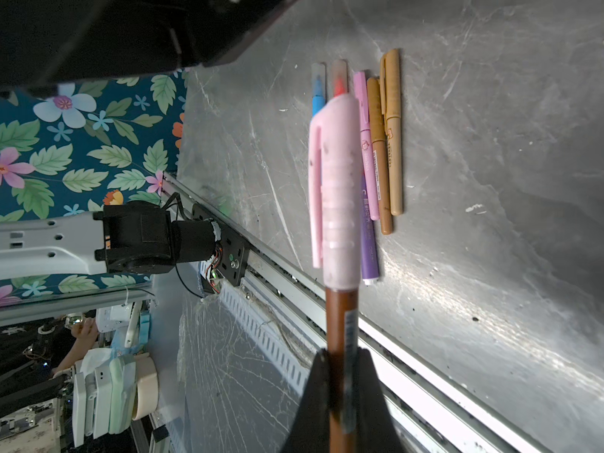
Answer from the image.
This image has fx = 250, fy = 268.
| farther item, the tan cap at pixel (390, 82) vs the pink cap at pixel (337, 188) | The tan cap |
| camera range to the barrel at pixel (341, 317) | 82 mm |
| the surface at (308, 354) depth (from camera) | 299 mm |
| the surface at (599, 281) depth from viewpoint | 125 mm |
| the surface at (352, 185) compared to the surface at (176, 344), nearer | The surface at (352, 185) |
